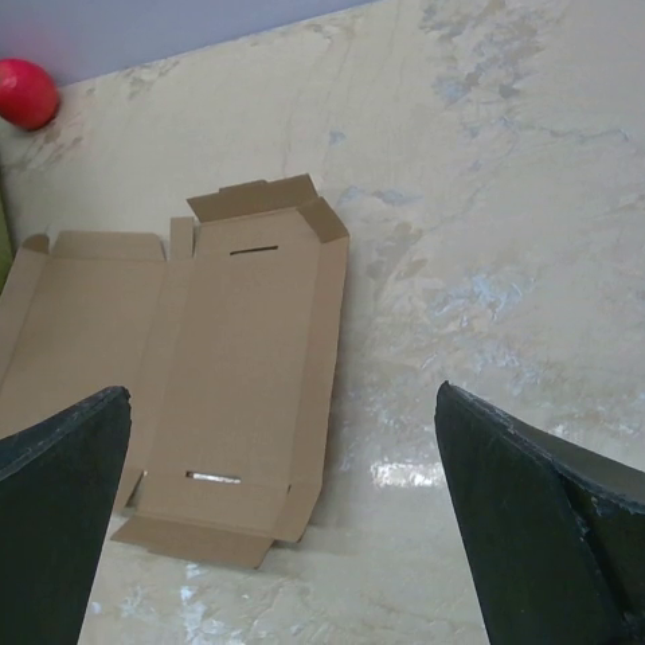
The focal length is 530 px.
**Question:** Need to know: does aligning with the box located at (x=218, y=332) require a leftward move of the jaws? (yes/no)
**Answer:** Yes

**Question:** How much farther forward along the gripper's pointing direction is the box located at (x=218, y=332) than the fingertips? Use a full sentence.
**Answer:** The box located at (x=218, y=332) lies ahead of the gripper tips, along the gripper axis, by 21 centimeters.

